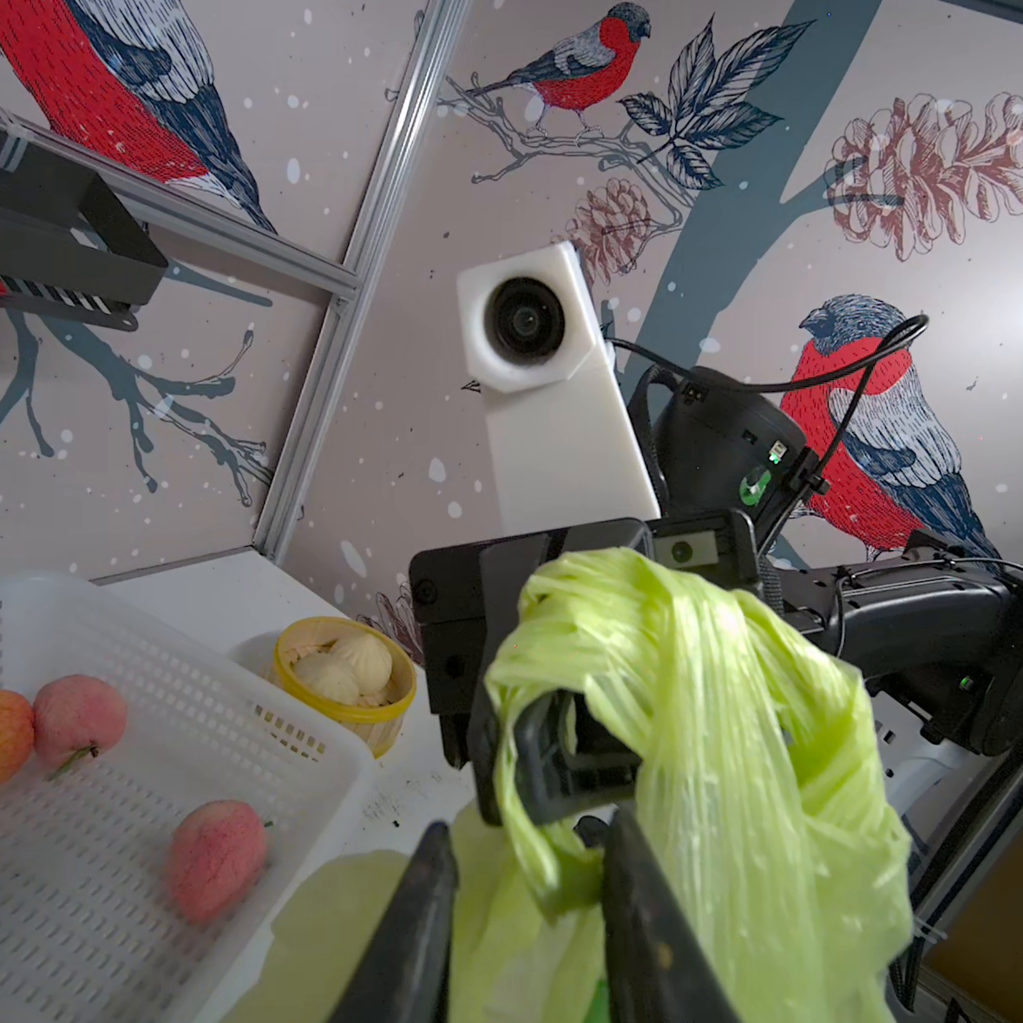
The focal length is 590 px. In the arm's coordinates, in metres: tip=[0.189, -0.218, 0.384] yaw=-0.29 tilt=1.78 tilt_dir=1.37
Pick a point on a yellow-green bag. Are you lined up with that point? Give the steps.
Yellow-green bag: at (777, 836)
Spot straight below the gripper: (521, 840)
Gap right in the image ≈ 0.039 m
Gap up in the image ≈ 0.001 m
Image right, in the arm's axes = (cos(yaw), sin(yaw)) = (cos(-0.29), sin(-0.29)) = (0.958, -0.286)
Image up, in the arm's axes = (-sin(yaw), cos(yaw)) = (0.286, 0.958)
Move = gap right × image right + gap up × image up = 0.039 × (0.958, -0.286) + 0.001 × (0.286, 0.958) = (0.038, -0.010) m
Target = tip + move = (0.189, -0.218) + (0.038, -0.010) = (0.227, -0.228) m
Length of the move = √(0.038² + (-0.010)²) = 0.039 m
Lined up (within 0.02 m)? 0.039 ≥ 0.02, so no
